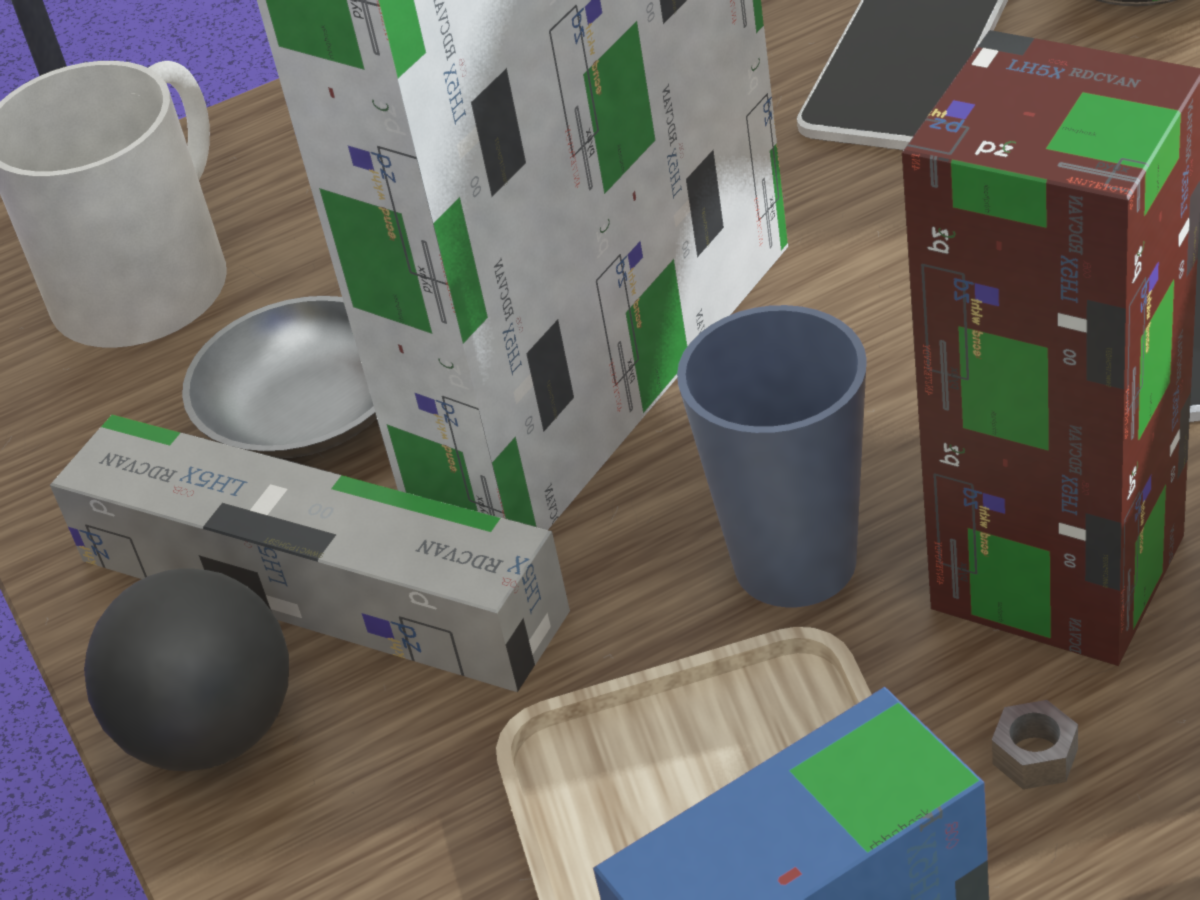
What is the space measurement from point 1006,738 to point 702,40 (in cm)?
29.6

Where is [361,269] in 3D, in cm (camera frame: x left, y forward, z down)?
(8.5, 80.7, -6.4)

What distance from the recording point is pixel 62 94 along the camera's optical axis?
1.014m

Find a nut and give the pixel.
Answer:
(1035,726)

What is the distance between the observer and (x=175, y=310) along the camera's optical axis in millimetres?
1011

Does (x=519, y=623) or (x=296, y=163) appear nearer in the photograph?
(x=519, y=623)

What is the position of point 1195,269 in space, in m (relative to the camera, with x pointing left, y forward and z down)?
(-0.197, 0.754, -0.060)

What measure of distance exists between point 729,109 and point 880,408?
13.5 cm

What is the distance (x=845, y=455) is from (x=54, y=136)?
42.7cm

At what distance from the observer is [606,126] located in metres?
0.840

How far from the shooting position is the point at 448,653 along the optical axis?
0.838 metres

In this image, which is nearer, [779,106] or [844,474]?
[844,474]

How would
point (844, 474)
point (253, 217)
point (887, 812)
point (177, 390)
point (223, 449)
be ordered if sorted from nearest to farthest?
point (887, 812) → point (844, 474) → point (223, 449) → point (177, 390) → point (253, 217)

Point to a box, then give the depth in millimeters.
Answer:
(1054,335), 712 millimeters

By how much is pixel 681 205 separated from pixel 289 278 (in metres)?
0.216

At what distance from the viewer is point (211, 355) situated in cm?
97.1

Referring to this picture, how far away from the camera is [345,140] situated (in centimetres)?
76.2

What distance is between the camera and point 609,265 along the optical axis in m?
0.872

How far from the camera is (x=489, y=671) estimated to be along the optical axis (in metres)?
0.834
